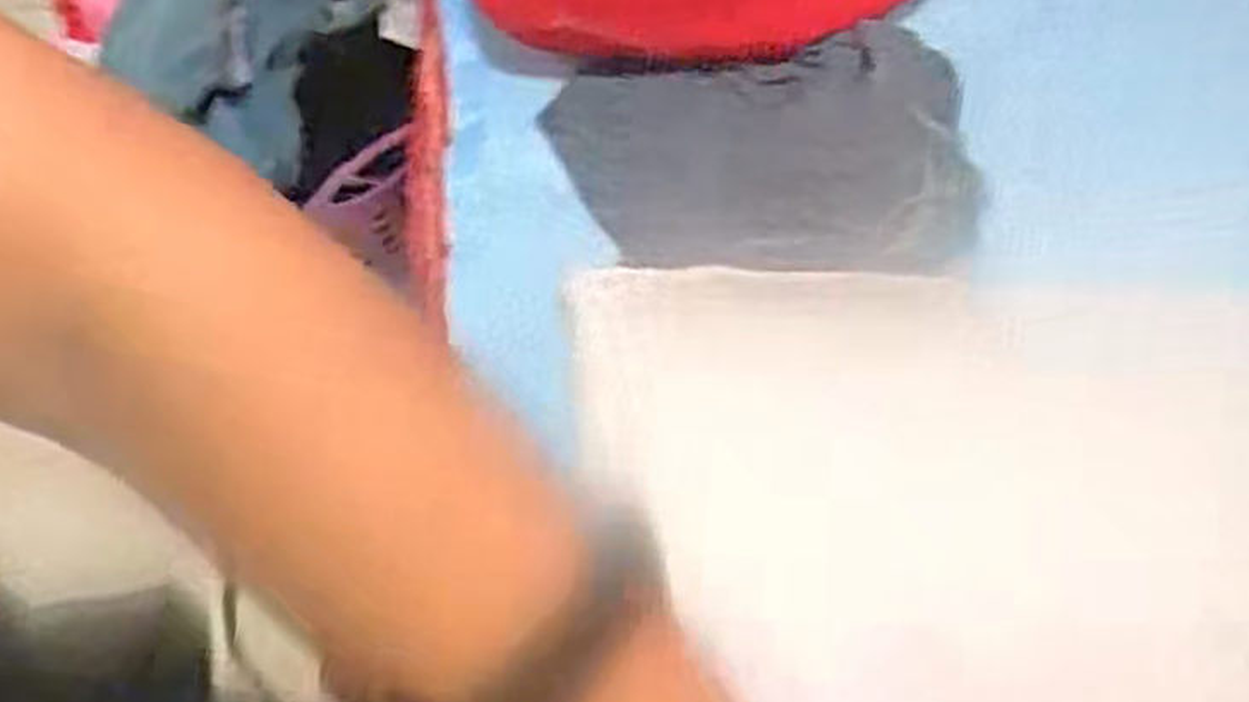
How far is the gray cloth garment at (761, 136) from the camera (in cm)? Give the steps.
Edge pixels: (555, 156), (962, 91)
Real size ≈ 36.3 cm
Size in the image = √((962 − 555)² + (156 − 91)²) = 412 px
Focal length ≈ 1180 px
Distance from the camera = focal length × real size / size in the image = 1180 × 36.3 / 412 = 104.0 cm
